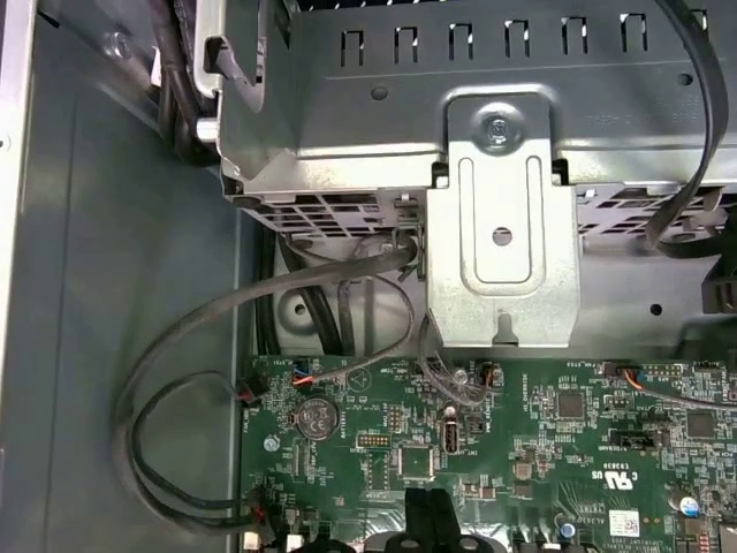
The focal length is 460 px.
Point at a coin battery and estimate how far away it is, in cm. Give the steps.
Location: (313, 416)
Endpoints: (298, 406), (334, 429)
Span in pixels = √((334 − 298)² + (429 − 406)²) = 43 px
Actual span ≈ 2.1 cm
Distance = focal length × actual span ÷ span in pixels = 460 × 2.1 ÷ 43 = 22.5 cm
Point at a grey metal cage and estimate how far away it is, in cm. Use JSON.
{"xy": [494, 173], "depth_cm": 14.9}
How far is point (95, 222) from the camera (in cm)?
13.1
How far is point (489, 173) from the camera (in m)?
0.149
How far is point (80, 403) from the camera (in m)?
0.124
